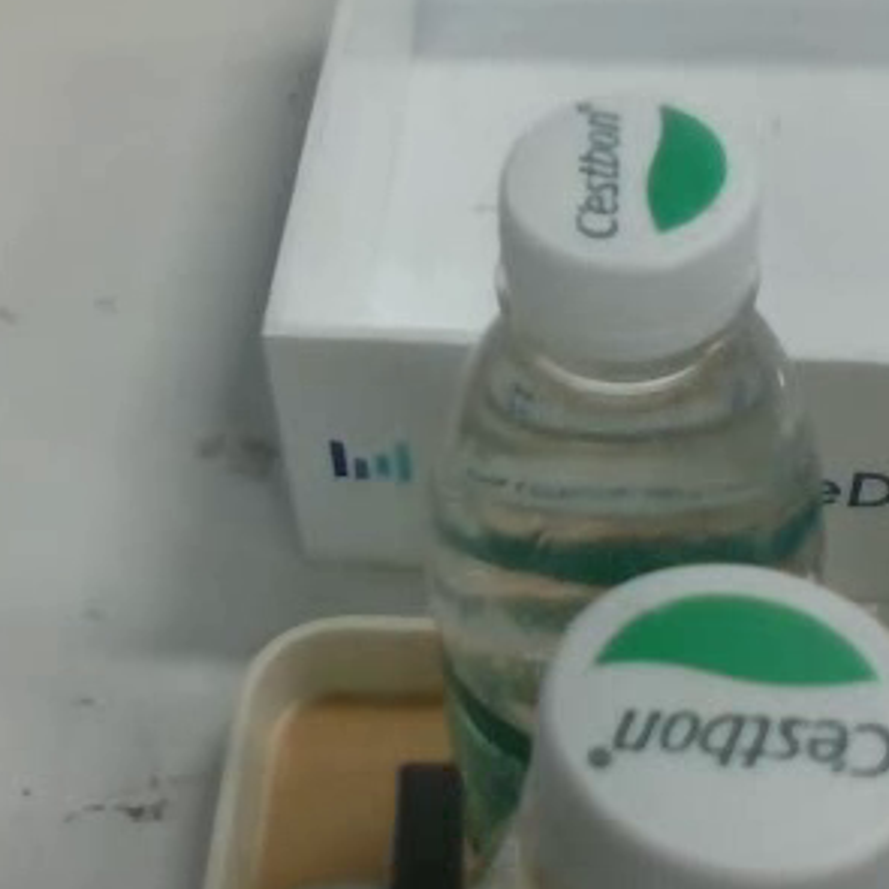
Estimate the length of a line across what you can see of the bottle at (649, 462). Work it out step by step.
Real size ≈ 5.4 cm
Opposite edges: (431, 497), (812, 437)
Size in the image = √((812 − 431)² + (497 − 437)²) = 386 px
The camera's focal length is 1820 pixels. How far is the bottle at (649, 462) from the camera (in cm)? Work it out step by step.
Depth = focal length × real size ÷ size in the image = 1820 × 5.4 ÷ 386 = 25.5 cm
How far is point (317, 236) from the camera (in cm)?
38.8
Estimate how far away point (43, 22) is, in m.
0.541
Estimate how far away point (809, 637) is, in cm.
15.7
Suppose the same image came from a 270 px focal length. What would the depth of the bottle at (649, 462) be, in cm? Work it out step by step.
Depth = focal length × real size ÷ size in the image = 270 × 5.4 ÷ 386 = 3.8 cm
